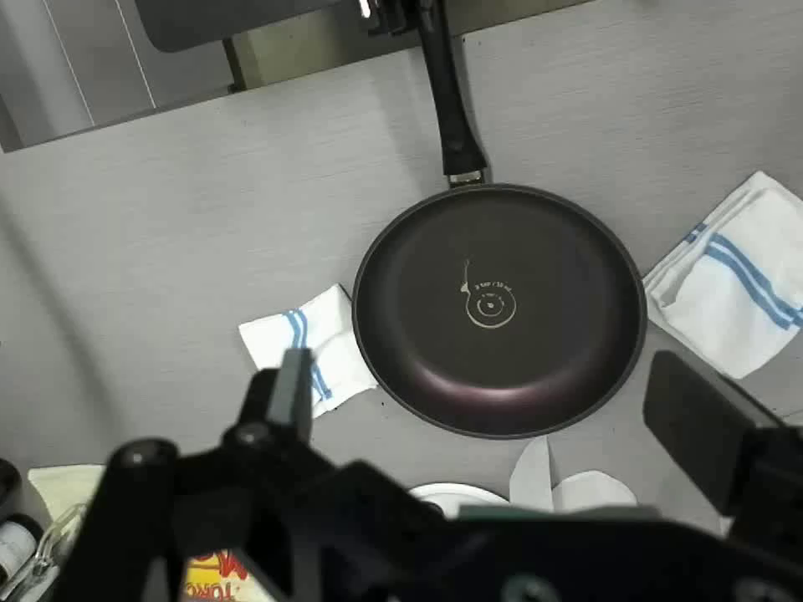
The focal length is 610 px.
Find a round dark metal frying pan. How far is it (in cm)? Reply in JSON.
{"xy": [499, 311], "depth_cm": 73.2}
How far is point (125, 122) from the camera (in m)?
0.757
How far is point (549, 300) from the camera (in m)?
0.711
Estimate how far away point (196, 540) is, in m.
0.115
